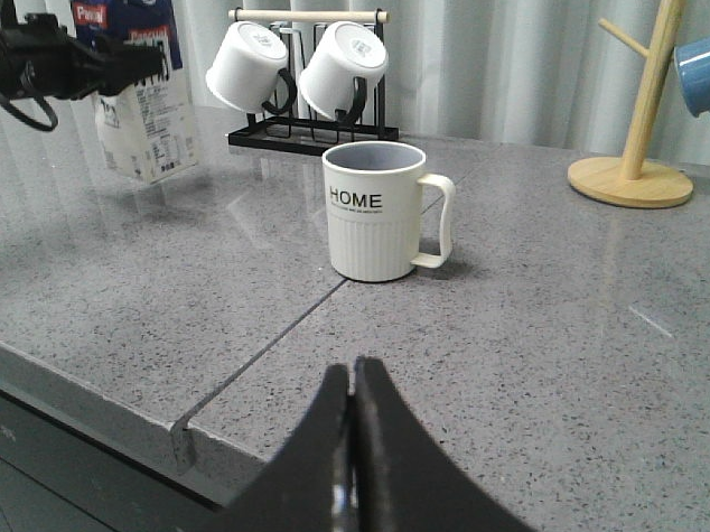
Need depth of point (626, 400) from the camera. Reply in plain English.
Seen from the camera, point (626, 400) lies at a depth of 32.4 centimeters.

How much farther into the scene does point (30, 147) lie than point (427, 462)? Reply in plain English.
From the camera, point (30, 147) is more distant than point (427, 462) by 75.4 centimeters.

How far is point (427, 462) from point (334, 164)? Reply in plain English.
The actual distance between point (427, 462) and point (334, 164) is close to 38.2 centimeters.

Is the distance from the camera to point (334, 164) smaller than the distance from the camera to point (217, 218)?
yep

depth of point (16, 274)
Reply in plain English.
The distance from the camera to point (16, 274) is 47.8 centimeters.

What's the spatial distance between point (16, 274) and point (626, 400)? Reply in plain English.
The vector from point (16, 274) to point (626, 400) has a length of 47.9 centimeters.

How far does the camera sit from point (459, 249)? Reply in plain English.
Point (459, 249) lies at roughly 49.8 centimeters from the camera.

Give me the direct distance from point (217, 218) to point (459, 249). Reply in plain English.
A straight line from point (217, 218) to point (459, 249) would be 25.2 centimeters long.

